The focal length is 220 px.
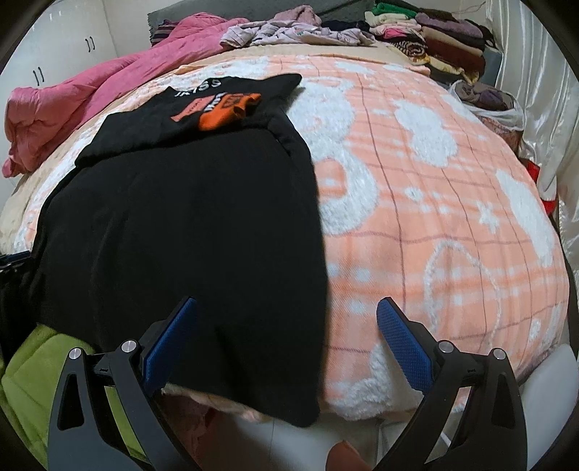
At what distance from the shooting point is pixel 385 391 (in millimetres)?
98

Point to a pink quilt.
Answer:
(90, 94)

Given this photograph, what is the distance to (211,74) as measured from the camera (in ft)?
1.327

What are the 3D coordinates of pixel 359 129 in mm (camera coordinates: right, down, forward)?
(77, -116, 211)

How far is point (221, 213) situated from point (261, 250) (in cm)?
4.4

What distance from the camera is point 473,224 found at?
0.144m

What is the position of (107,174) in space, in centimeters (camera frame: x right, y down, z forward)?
(-23.2, -8.1, 20.6)

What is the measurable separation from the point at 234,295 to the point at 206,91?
366mm

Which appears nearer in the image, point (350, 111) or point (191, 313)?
point (191, 313)

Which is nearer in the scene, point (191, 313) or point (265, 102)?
point (191, 313)

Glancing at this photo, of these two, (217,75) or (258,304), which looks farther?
(217,75)

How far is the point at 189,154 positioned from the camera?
20.1 cm

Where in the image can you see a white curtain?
[543,90]

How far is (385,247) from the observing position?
137 mm

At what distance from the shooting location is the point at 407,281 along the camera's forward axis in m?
0.125

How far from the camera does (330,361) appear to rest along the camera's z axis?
0.108 meters

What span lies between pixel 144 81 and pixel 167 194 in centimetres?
93.9

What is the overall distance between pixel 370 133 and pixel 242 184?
14.9 centimetres

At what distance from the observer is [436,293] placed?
0.118 m
